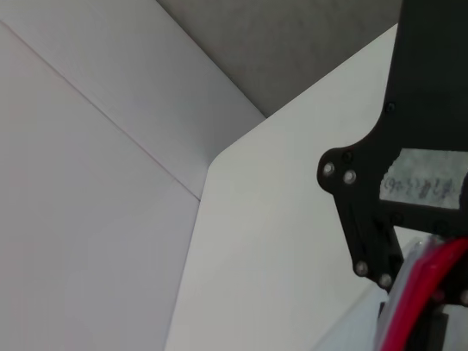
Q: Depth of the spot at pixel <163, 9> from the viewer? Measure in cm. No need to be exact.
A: about 83 centimeters
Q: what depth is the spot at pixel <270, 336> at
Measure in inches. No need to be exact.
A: about 15 inches
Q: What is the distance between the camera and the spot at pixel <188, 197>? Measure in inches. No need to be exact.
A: about 26 inches
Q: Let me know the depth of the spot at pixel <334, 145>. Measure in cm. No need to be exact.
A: about 52 centimeters
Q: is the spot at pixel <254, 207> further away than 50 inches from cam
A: nope
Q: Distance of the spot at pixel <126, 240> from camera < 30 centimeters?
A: nope
